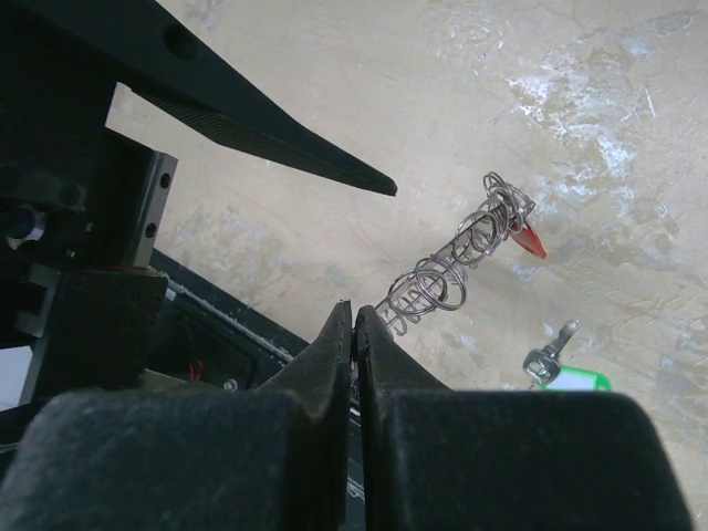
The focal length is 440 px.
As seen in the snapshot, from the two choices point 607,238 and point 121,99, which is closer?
point 607,238

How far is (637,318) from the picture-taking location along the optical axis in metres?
0.297

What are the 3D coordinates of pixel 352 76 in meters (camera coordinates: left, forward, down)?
(0.008, 0.387, -0.174)

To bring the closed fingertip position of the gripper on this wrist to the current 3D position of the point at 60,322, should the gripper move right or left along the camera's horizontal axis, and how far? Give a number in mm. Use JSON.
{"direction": "left", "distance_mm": 90}

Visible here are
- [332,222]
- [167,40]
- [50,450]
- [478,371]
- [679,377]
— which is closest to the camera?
[50,450]

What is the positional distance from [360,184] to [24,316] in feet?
0.363

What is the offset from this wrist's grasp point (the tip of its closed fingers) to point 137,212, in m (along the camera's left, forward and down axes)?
(0.082, 0.011, -0.038)

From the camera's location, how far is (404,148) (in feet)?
1.206

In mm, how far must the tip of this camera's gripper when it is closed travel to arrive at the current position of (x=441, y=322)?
219

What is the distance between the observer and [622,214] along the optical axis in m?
0.299

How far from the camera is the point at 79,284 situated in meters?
0.133

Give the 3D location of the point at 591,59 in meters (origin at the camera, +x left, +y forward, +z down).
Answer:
(-0.163, 0.305, -0.151)

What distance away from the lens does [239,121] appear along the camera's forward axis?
12.1 cm

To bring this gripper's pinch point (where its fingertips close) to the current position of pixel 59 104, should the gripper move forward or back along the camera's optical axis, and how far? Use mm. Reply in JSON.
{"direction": "back", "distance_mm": 39}

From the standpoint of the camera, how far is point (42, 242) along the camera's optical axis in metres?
0.133

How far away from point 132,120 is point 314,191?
27.6 centimetres

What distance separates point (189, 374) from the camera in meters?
0.460

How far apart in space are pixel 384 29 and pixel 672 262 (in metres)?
0.290

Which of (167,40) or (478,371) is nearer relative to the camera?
(167,40)

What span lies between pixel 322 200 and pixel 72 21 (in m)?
0.312

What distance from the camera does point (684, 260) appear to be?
0.284 meters

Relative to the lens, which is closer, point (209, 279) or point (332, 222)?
point (332, 222)

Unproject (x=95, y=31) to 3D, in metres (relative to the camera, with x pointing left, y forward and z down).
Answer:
(0.059, 0.096, -0.054)

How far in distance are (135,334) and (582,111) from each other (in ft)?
1.037

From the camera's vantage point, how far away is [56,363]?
0.133 m

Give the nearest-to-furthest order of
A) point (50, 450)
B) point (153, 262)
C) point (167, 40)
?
point (50, 450) < point (167, 40) < point (153, 262)

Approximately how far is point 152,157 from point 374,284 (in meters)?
0.244
